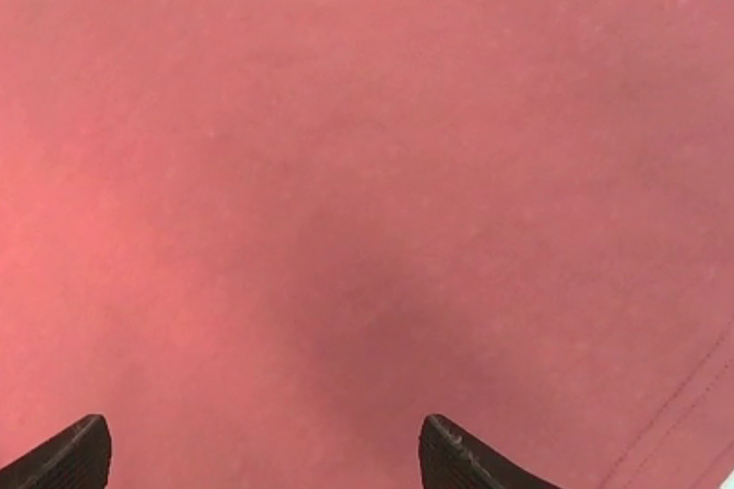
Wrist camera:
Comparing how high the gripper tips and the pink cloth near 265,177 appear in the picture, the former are lower.
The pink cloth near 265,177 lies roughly 124 mm from the fingertips.
